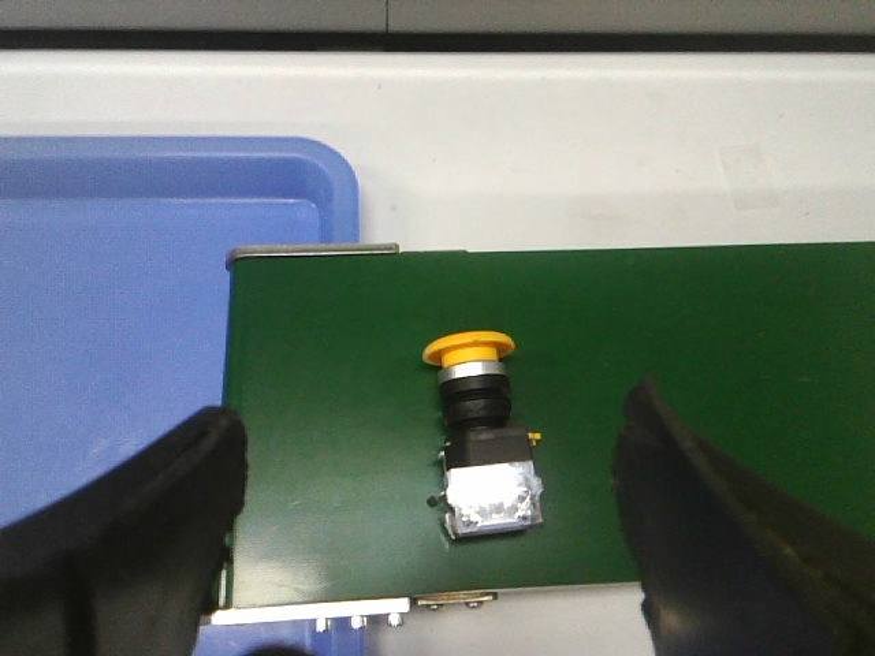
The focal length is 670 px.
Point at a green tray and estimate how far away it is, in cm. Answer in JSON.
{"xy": [755, 340], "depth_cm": 30.7}
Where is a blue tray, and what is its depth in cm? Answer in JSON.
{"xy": [119, 228], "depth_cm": 37.9}
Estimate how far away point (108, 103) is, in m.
0.413
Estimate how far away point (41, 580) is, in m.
0.066
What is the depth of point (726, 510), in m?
0.084
